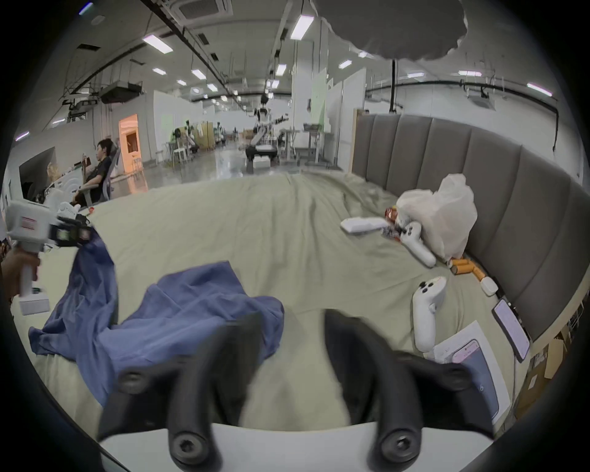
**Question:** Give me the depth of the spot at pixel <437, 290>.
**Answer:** 0.204 metres.

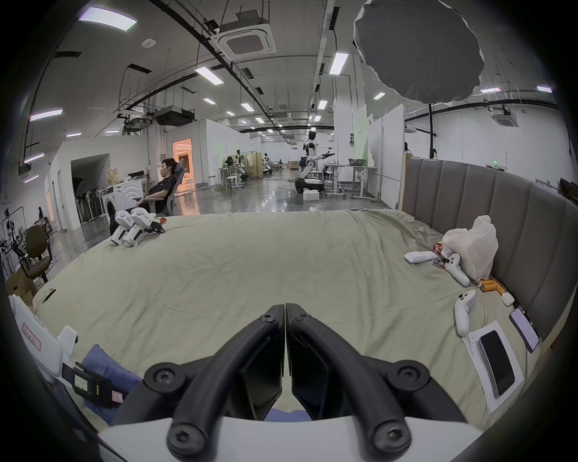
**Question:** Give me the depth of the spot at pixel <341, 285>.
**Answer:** 0.402 metres.

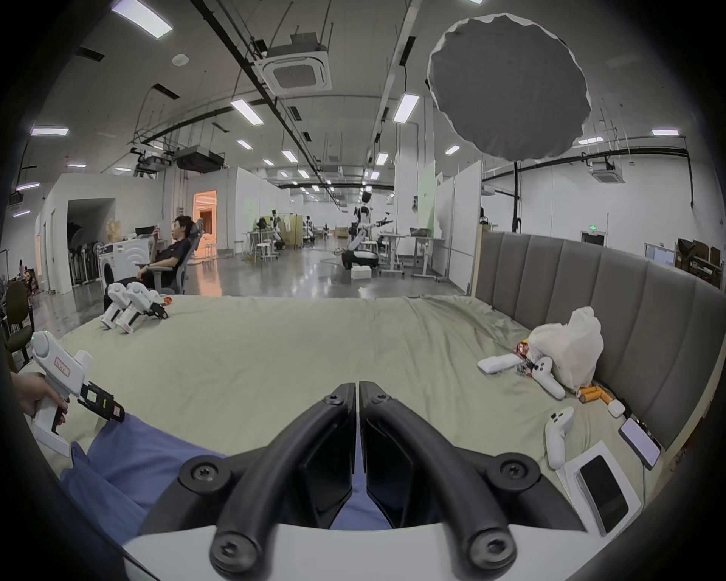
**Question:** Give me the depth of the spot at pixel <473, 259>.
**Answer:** 2.444 metres.

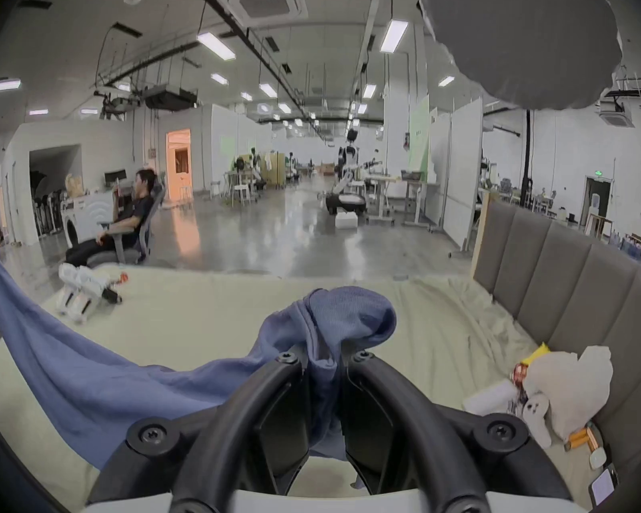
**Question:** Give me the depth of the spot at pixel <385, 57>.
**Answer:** 4.222 metres.

